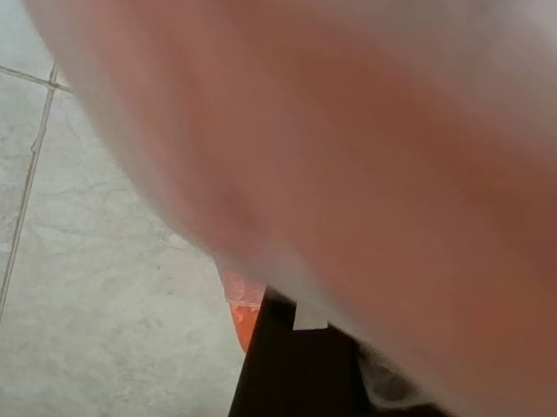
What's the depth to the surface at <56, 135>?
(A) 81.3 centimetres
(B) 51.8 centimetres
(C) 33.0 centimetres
(C) 33.0 centimetres
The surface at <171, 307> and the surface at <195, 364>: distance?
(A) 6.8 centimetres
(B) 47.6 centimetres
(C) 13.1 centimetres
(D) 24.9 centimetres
(A) 6.8 centimetres
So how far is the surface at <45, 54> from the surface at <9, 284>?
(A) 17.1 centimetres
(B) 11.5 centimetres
(A) 17.1 centimetres
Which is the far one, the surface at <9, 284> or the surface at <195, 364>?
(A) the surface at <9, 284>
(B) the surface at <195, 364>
(B) the surface at <195, 364>
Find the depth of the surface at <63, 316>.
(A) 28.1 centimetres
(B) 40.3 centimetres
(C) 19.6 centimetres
(B) 40.3 centimetres
